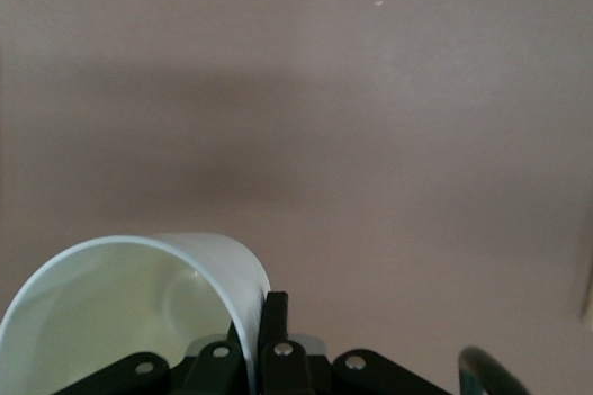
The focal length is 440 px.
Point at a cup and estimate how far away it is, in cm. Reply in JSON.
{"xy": [114, 297], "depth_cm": 17.0}
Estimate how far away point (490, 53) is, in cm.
37.0
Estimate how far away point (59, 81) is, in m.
0.406
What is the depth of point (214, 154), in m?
0.407
